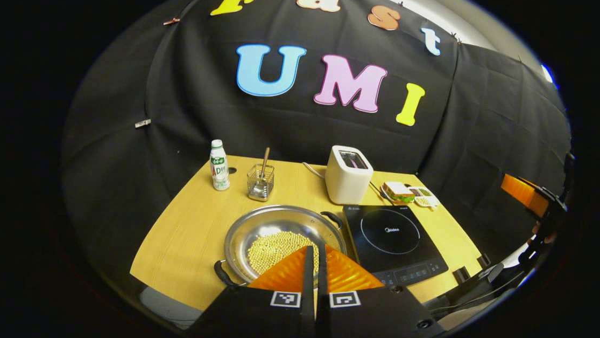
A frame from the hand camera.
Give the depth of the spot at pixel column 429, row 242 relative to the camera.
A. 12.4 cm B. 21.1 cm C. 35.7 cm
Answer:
C. 35.7 cm
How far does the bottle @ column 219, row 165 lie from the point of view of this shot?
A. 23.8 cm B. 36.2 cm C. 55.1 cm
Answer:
C. 55.1 cm
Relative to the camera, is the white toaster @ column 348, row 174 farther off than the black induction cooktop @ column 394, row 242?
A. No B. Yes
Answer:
B. Yes
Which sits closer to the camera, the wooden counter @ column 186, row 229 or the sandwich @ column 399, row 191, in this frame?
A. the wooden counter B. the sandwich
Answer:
A. the wooden counter
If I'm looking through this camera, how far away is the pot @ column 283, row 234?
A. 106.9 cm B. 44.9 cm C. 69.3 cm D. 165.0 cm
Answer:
B. 44.9 cm
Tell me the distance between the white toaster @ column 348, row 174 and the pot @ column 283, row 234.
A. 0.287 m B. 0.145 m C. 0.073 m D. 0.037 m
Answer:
A. 0.287 m
